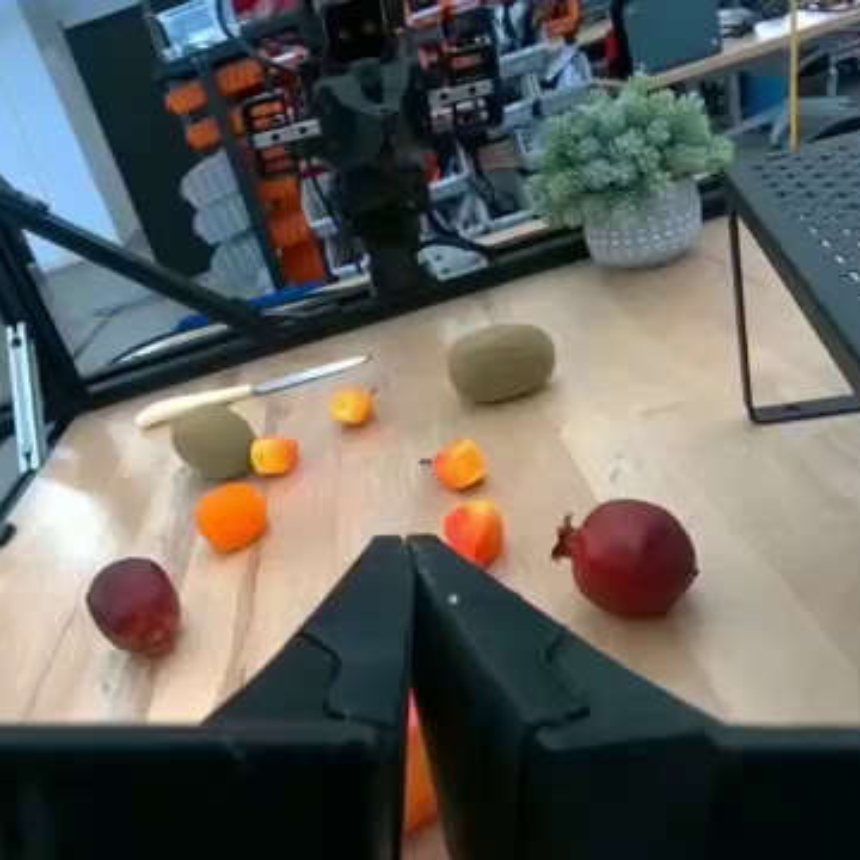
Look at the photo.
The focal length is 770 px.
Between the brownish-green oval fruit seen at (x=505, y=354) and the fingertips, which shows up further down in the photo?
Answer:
The fingertips
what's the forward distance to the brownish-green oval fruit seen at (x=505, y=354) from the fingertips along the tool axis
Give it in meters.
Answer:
0.395
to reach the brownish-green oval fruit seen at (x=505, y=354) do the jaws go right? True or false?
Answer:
True
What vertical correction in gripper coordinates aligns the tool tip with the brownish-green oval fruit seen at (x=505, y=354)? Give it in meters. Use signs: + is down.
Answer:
0.074
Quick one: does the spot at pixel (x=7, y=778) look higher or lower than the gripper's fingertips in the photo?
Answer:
Lower
